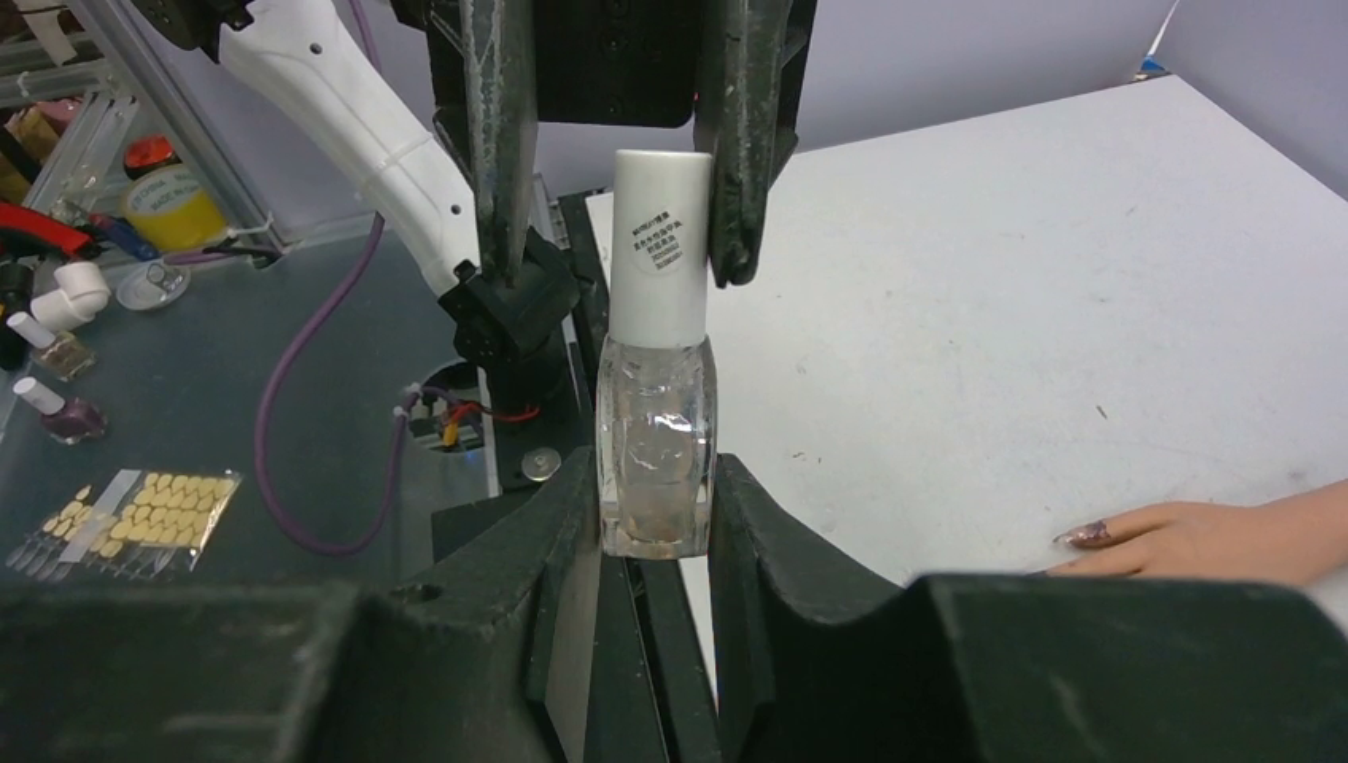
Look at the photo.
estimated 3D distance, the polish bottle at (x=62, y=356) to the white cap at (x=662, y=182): 75.7 cm
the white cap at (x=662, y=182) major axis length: 2.9 cm
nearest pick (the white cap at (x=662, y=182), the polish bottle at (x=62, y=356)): The white cap
